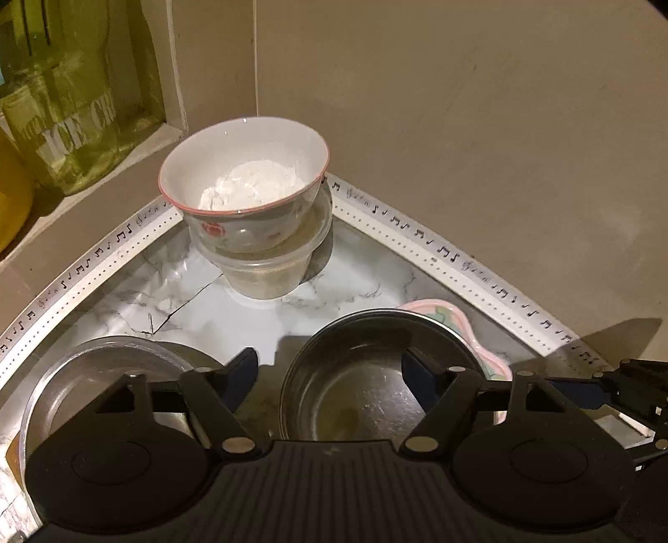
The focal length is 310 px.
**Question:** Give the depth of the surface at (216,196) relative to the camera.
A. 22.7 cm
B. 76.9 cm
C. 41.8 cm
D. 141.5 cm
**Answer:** A

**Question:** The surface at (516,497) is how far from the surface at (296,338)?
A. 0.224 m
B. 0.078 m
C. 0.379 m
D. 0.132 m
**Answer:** A

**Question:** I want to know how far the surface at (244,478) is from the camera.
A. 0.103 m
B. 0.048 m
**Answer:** B

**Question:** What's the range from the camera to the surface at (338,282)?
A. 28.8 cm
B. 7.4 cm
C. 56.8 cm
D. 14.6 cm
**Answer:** A

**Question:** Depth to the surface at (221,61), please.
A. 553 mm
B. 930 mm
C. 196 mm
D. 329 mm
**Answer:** C

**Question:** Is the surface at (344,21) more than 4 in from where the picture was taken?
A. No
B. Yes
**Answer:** B

